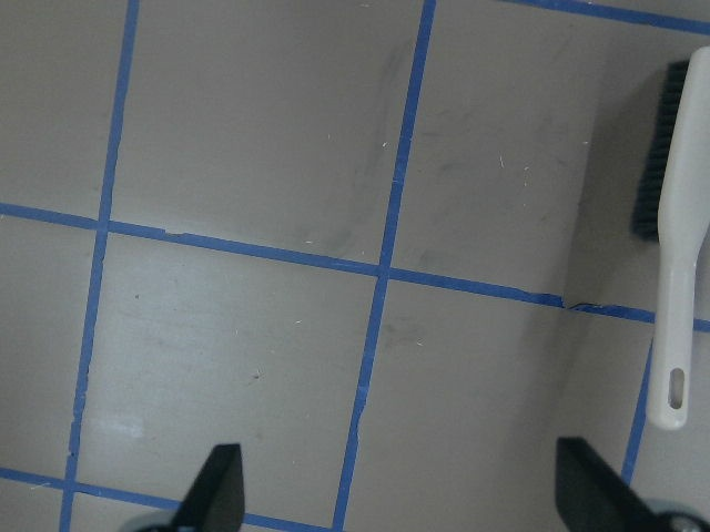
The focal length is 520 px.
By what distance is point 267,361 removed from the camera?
17.58 inches

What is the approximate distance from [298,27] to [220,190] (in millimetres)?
149

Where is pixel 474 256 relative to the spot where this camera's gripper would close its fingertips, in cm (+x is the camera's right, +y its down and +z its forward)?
(8.7, -6.7, 27.3)

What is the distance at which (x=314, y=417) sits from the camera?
449 mm

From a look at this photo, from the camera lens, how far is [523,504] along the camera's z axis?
45.0 cm

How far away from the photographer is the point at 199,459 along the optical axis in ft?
1.497

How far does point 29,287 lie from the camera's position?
17.64 inches

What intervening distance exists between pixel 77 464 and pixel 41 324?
13.1 cm

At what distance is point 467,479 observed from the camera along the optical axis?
1.475 feet

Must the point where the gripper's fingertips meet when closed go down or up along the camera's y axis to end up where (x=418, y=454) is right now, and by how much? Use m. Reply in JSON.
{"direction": "down", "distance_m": 0.106}

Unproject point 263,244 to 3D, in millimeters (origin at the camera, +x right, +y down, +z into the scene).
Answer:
(-79, -20, 438)

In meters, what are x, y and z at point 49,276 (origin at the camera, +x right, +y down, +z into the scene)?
(-0.267, 0.008, 0.447)

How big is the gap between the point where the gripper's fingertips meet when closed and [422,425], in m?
0.301

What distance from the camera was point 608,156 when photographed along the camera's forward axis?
422 mm

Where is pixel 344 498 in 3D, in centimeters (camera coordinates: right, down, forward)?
(-1.0, 20.4, 45.5)

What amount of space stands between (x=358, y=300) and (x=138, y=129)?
0.774 feet

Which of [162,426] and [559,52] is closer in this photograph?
[559,52]

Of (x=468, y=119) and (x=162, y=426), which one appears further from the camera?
(x=162, y=426)

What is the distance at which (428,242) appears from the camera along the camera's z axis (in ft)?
1.422

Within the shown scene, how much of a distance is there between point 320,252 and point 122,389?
0.700 feet

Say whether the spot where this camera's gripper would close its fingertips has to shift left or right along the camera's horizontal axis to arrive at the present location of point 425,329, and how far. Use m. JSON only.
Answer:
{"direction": "right", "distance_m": 0.047}

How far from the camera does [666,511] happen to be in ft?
1.463

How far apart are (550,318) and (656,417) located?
0.359ft

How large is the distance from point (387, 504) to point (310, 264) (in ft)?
0.732
